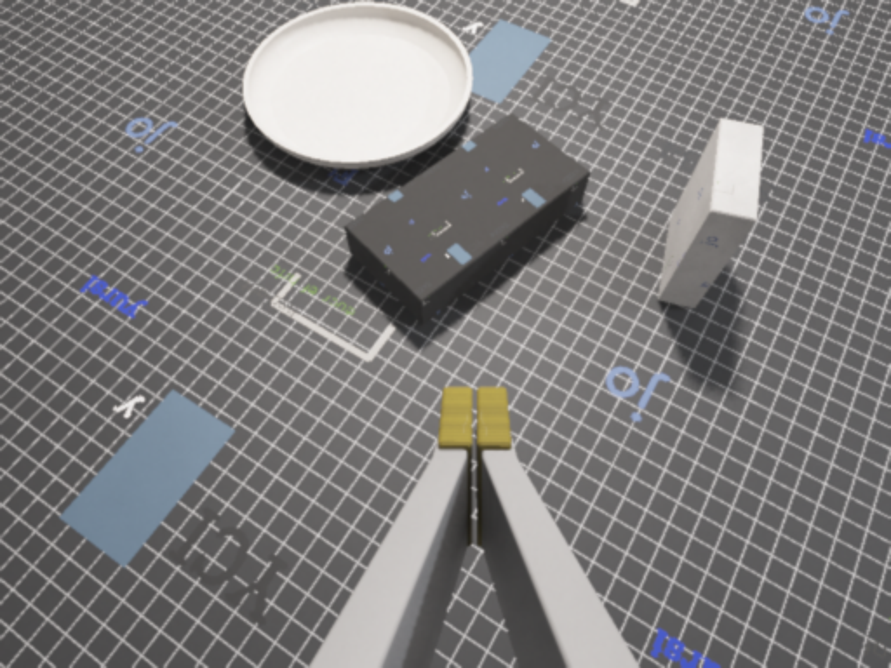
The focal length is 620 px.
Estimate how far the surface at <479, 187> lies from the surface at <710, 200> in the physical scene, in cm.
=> 13.2
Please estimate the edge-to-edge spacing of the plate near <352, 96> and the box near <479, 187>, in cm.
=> 2.2
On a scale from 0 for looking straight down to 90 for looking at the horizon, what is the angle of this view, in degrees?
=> 27
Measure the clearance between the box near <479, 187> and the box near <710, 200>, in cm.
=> 5.6
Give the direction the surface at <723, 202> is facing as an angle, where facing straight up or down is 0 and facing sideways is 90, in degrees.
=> 2
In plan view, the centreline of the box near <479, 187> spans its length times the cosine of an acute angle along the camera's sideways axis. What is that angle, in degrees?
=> 42
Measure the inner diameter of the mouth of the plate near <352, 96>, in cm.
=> 15.1
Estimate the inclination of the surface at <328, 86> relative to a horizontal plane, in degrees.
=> 0
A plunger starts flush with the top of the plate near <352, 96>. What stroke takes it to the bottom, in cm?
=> 1.6
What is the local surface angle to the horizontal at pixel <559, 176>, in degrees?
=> 0
